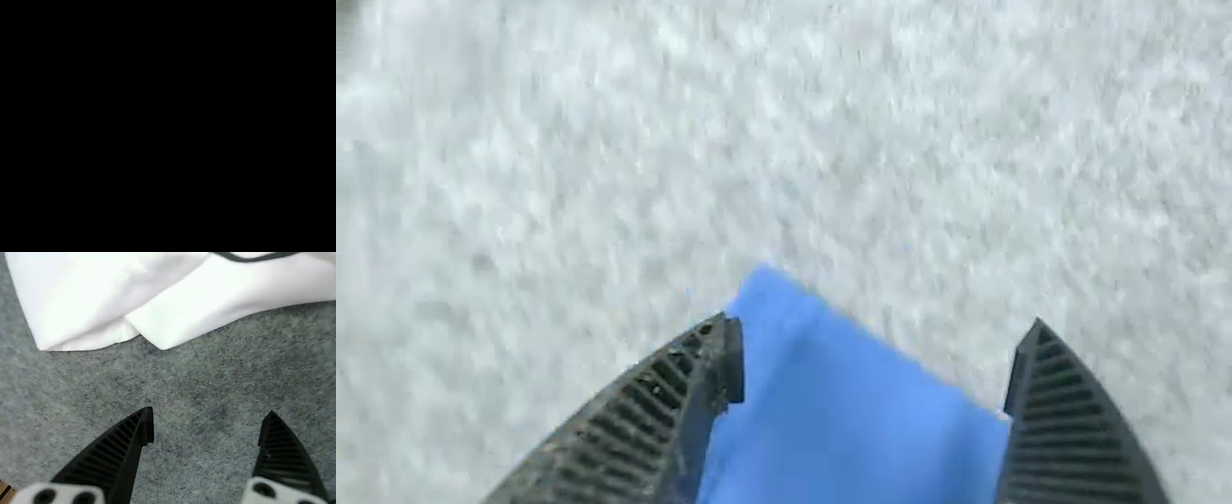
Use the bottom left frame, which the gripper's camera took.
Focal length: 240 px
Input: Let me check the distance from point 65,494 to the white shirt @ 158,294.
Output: 8.6 cm.
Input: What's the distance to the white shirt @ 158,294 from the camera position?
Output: 10.9 cm.
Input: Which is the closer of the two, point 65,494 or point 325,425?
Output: Point 65,494.
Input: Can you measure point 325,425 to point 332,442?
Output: 2.1 cm.
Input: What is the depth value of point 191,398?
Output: 16.0 cm.
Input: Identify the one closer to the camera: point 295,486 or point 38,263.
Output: Point 295,486.
